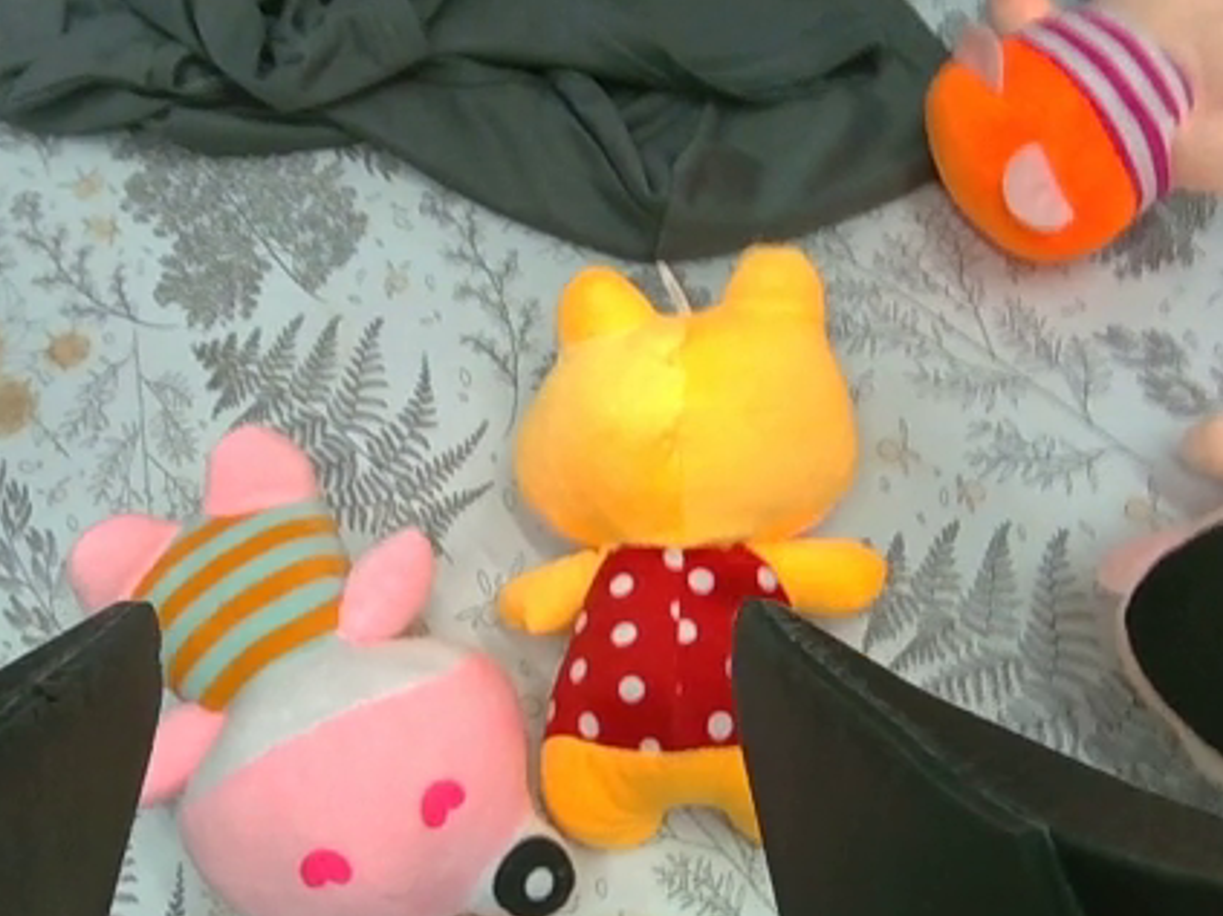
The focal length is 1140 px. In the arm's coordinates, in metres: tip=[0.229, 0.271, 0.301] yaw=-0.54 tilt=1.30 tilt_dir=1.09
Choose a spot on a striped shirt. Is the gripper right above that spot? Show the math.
Striped shirt: pixel (252, 596)
Going straight down, the gripper lands at: (611, 848)
Gap right in the image: about -0.115 m
Gap up in the image: about 0.081 m
Image right, in the arm's axes = (cos(yaw), sin(yaw)) = (cos(-0.54), sin(-0.54)) = (0.858, -0.514)
Image up, in the arm's axes = (-sin(yaw), cos(yaw)) = (0.514, 0.858)
Move = gap right * image right + gap up * image up = -0.115 * (0.858, -0.514) + 0.081 * (0.514, 0.858) = (-0.057, 0.129) m
Target = tip + move = (0.229, 0.271) + (-0.057, 0.129) = (0.172, 0.400) m
Length of the move = sqrt((-0.057)^2 + 0.129^2) = 0.141 m
Lined up (within 0.02 m)? 0.141 >= 0.02, so no
